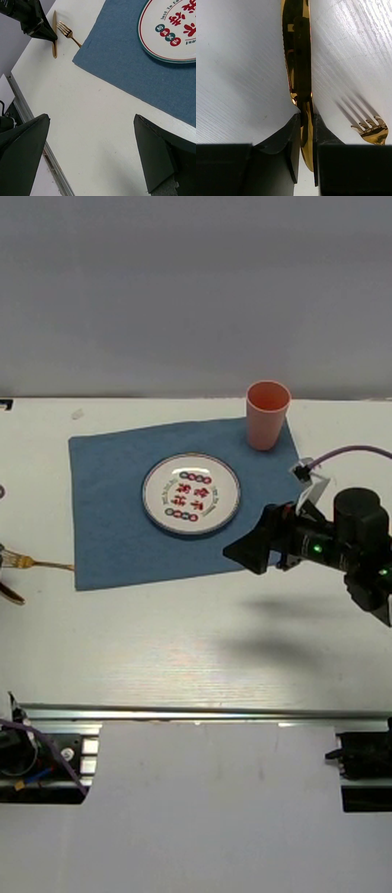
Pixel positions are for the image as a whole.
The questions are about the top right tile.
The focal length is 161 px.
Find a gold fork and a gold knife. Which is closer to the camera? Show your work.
Gold fork: at (371, 131), depth: about 15.8 cm
Gold knife: at (301, 74), depth: about 12.1 cm
Comparison: 12.1 < 15.8
Closer: gold knife
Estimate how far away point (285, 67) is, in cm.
12.1
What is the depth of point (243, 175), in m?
0.036
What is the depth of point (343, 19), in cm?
10.1
